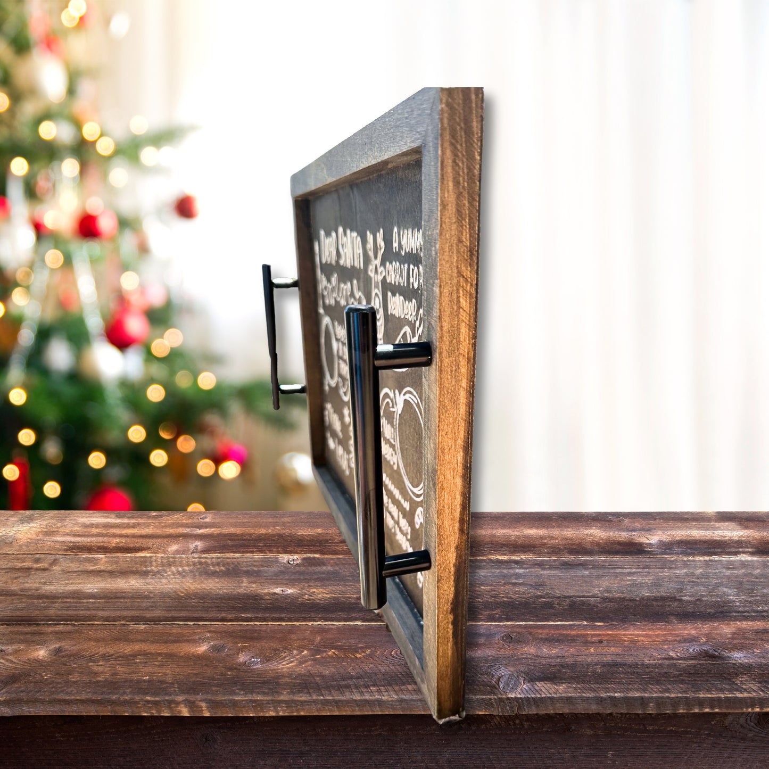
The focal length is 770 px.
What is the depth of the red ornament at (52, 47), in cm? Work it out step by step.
Edge pixels: (42, 38), (63, 52)
Actual size ~ 6.2 cm
Apparent size = sqrt((63 - 42)**2 + (52 - 38)**2) = 25 px
Distance from the camera = focal length * actual size / apparent size = 770 * 6.2 / 25 = 191.0 cm
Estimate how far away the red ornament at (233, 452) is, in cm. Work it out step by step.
Edge pixels: (215, 452), (247, 452)
Actual size ~ 9.0 cm
Apparent size = 247 - 215 = 32 px
Distance from the camera = focal length * actual size / apparent size = 770 * 9.0 / 32 = 216.6 cm
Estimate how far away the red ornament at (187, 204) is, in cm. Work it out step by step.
Edge pixels: (187, 193), (187, 219)
Actual size ~ 6.7 cm
Apparent size = 219 - 193 = 26 px
Distance from the camera = focal length * actual size / apparent size = 770 * 6.7 / 26 = 198.4 cm
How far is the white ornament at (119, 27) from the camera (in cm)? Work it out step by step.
Edge pixels: (119, 12), (119, 39)
Actual size ~ 7.7 cm
Apparent size = 39 - 12 = 27 px
Distance from the camera = focal length * actual size / apparent size = 770 * 7.7 / 27 = 219.6 cm
